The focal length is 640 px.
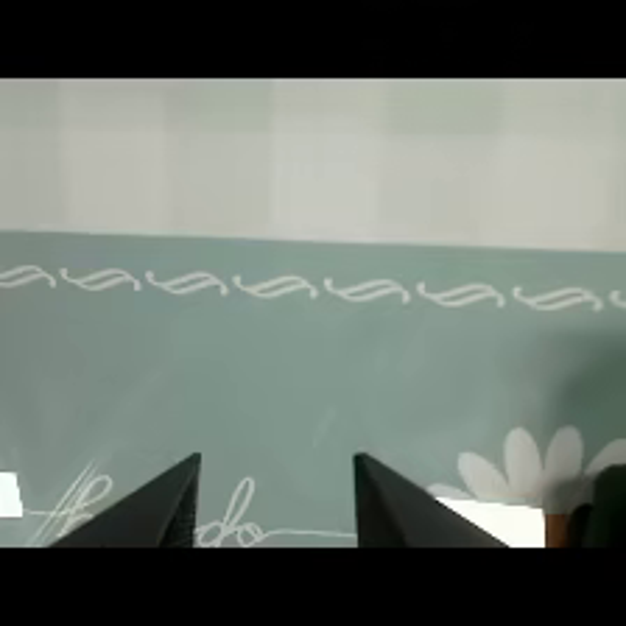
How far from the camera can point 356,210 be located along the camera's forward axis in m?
0.249

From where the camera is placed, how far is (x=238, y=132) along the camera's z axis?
0.244 meters

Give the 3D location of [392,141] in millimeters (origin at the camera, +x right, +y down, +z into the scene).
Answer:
(45, -77, 239)

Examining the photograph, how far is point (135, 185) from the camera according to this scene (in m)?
0.256

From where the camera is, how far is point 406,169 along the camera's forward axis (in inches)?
9.51

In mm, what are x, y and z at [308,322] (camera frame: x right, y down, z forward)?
(15, -10, 266)

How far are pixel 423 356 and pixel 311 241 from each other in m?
0.066

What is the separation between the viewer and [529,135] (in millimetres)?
232

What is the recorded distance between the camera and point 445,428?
0.273m

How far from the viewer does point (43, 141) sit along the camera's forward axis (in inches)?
10.00

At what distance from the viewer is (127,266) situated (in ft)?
0.877

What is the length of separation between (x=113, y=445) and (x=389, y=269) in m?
0.148

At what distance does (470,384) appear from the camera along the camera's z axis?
0.266 meters

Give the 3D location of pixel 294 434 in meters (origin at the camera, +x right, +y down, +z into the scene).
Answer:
(0.010, 0.038, 0.283)

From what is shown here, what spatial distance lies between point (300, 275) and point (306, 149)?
0.160ft

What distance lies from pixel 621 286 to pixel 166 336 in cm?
18.2

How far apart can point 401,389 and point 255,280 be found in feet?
0.251

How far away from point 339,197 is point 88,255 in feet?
0.350
